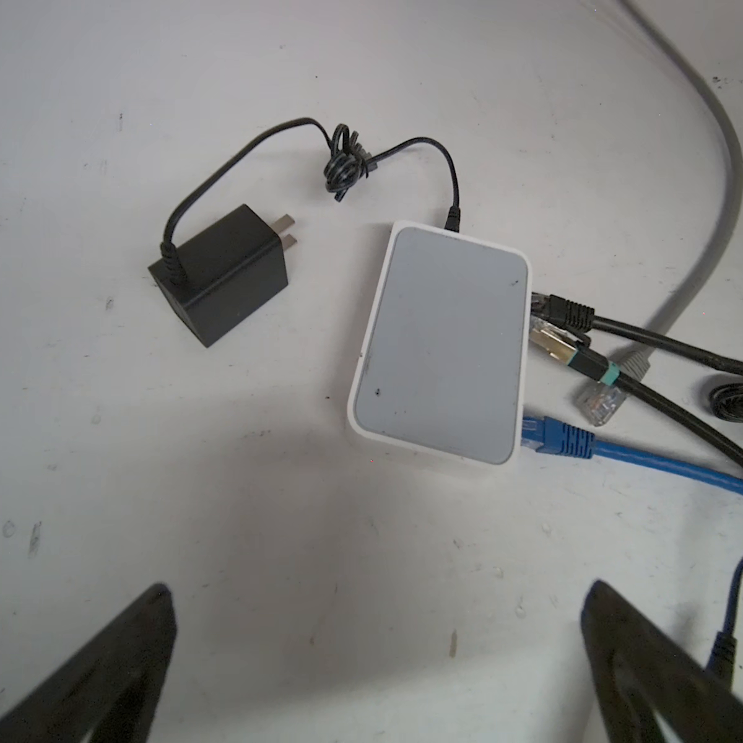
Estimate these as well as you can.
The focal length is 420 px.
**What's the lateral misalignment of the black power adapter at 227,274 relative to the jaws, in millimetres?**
57 millimetres left.

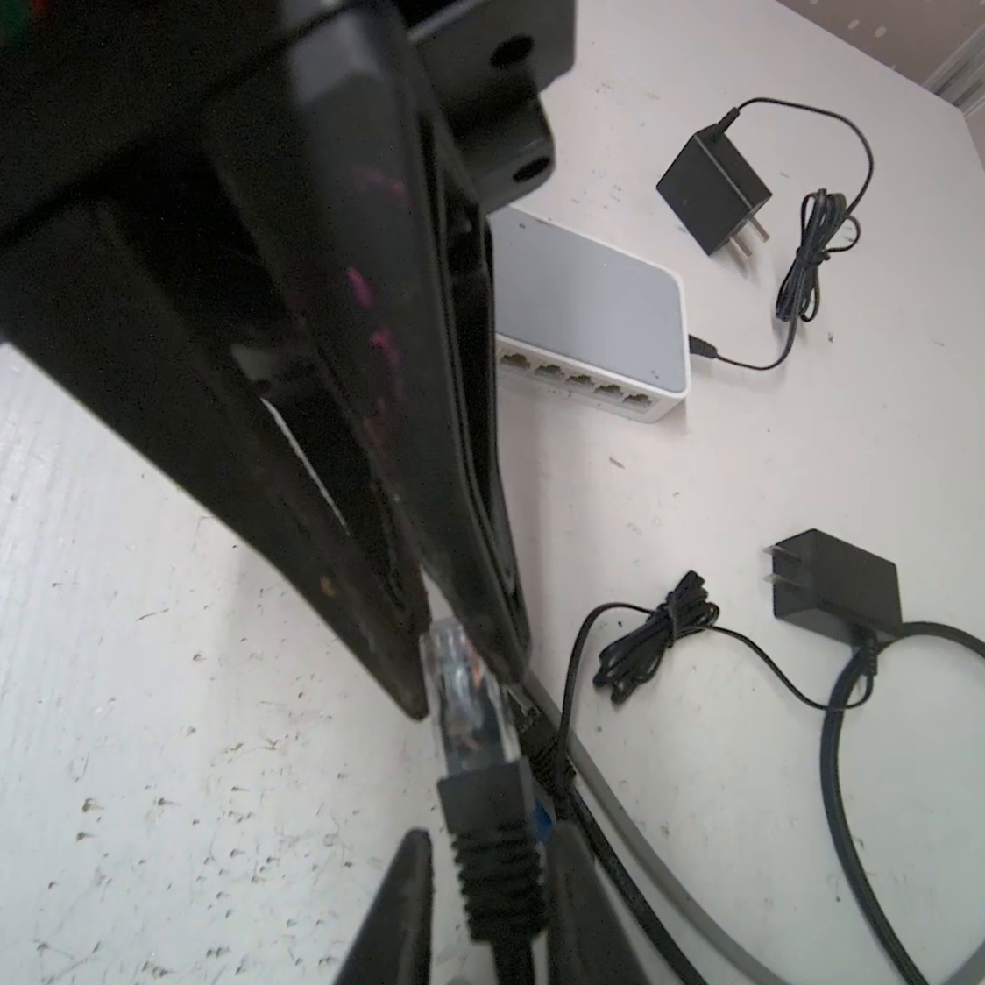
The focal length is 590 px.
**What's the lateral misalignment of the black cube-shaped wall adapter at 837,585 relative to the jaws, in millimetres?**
152 millimetres right.

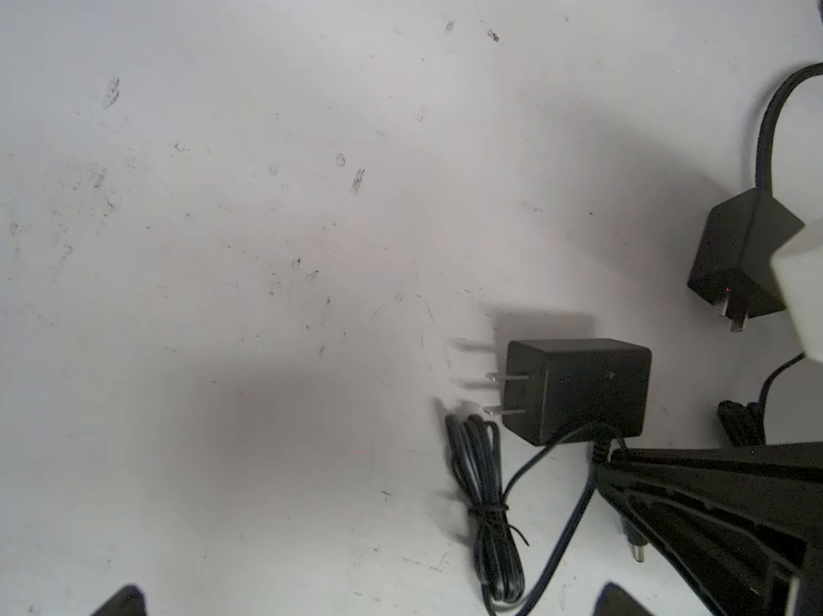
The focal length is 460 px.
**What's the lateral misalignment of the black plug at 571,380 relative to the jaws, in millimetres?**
79 millimetres right.

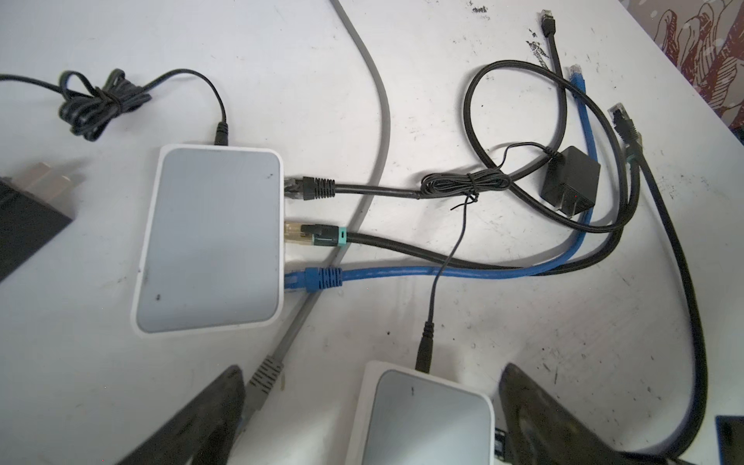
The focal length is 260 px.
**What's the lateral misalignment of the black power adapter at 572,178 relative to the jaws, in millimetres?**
185 millimetres right.

